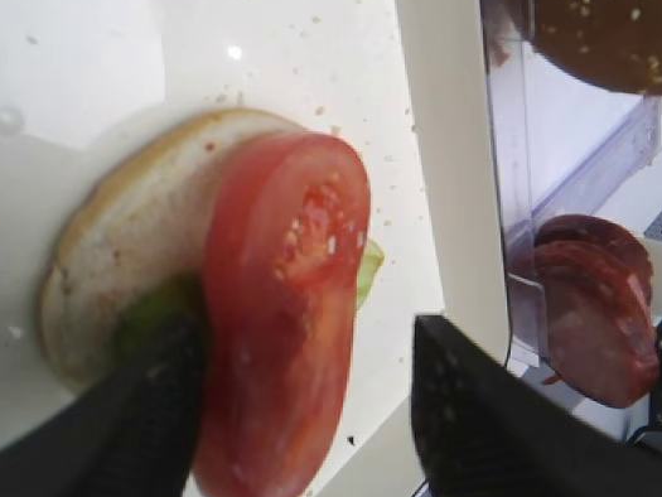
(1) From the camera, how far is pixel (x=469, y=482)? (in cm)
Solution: 9
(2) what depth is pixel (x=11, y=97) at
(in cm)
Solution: 12
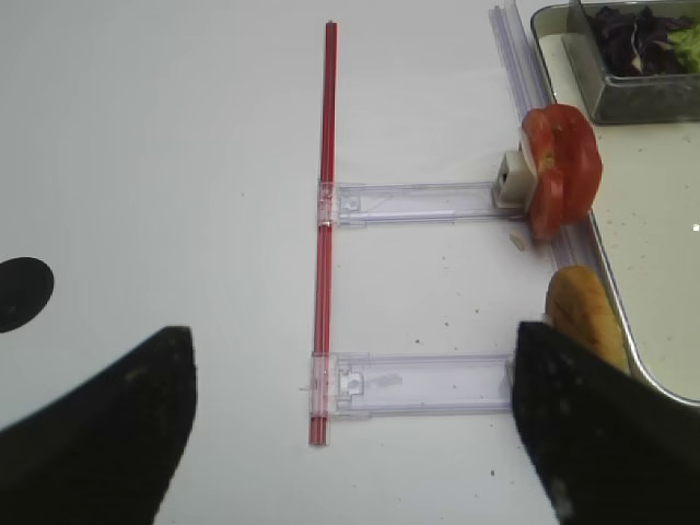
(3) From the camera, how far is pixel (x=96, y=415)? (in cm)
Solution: 8
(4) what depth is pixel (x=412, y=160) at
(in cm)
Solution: 43
